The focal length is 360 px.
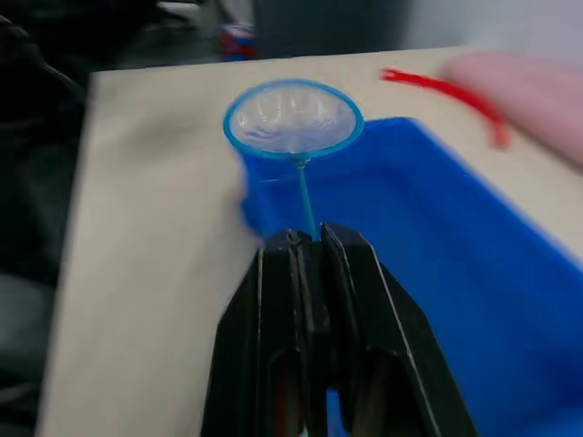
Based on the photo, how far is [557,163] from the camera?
0.463m

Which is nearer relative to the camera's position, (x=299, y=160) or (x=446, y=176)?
(x=299, y=160)

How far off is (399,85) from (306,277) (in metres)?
0.644

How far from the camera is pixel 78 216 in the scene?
0.356m

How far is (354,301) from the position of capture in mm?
63

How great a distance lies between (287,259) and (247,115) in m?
0.123

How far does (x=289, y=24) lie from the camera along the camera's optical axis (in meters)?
0.852

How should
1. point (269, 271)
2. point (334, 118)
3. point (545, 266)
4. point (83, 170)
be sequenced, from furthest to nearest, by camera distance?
point (83, 170)
point (545, 266)
point (334, 118)
point (269, 271)

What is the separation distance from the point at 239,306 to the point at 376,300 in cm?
2.5

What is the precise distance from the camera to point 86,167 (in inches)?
16.62

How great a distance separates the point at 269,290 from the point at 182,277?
25.6cm

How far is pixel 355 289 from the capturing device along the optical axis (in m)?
0.064

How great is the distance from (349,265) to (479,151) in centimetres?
48.0

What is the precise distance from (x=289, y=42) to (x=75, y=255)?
29.40 inches

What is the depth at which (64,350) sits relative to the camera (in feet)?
0.821

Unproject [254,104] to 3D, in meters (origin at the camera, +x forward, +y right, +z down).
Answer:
(0.180, -0.019, -0.055)

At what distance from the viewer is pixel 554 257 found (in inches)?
9.20

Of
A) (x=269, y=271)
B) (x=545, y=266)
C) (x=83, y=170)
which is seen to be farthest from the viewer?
(x=83, y=170)

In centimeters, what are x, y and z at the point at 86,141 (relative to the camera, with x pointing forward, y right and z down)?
(47.0, -27.2, -9.6)

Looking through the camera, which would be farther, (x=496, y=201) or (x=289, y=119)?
(x=496, y=201)

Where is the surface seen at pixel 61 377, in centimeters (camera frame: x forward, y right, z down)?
(23.6, -15.5, 10.9)

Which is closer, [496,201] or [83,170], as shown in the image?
[496,201]

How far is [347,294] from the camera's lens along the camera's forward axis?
0.211 feet
